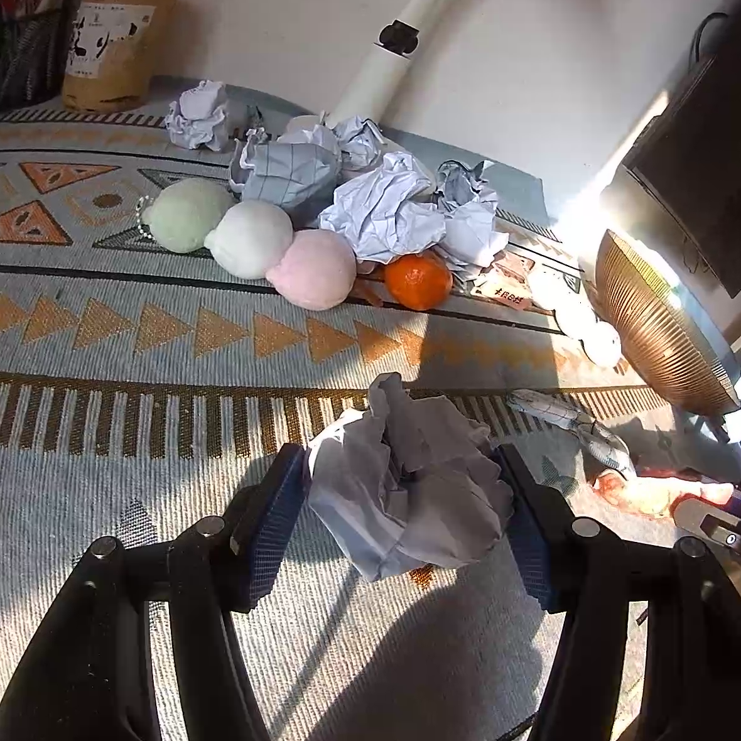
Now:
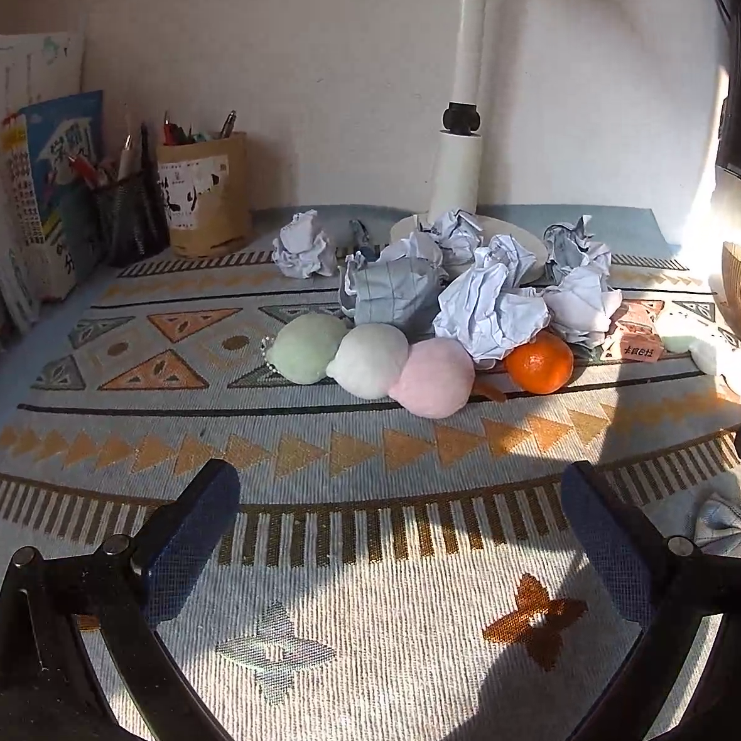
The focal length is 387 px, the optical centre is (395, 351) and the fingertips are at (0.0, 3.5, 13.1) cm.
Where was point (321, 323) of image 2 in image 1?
[208, 190]
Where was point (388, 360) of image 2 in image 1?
[272, 240]
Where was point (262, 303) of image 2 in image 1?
[142, 165]
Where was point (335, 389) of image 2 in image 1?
[209, 263]
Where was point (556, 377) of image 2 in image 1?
[431, 297]
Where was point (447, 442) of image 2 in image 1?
[318, 337]
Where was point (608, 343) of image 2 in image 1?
[481, 280]
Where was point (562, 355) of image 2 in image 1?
[442, 276]
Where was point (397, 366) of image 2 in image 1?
[280, 249]
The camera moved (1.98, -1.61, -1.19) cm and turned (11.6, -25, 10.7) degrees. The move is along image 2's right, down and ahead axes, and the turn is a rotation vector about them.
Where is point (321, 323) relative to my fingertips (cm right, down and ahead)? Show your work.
Same point in image 1: (208, 190)
Lens distortion: too large to triangulate
Depth: about 21.3 cm
Right of the camera = (x - centre x) * depth / focal length = (321 - 395) * 21.3 / 387 = -4.1 cm
Down from the camera = (y - centre y) * depth / focal length = (323 - 351) * 21.3 / 387 = -1.5 cm
From the fingertips = (right, down, depth) - fingertips = (-4.1, -1.5, 21.3) - (0.0, 3.5, 13.1) = (-4.1, -5.0, 8.2) cm
Between the fingers? no
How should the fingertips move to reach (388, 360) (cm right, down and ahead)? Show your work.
Same point in image 1: (272, 240)
Lens distortion: too large to triangulate
Depth: about 20.0 cm
Right of the camera = (x - centre x) * depth / focal length = (388 - 395) * 20.0 / 387 = -0.4 cm
Down from the camera = (y - centre y) * depth / focal length = (360 - 351) * 20.0 / 387 = 0.5 cm
From the fingertips = (right, down, depth) - fingertips = (-0.4, 0.5, 20.0) - (0.0, 3.5, 13.1) = (-0.4, -3.0, 6.9) cm
Between the fingers? no
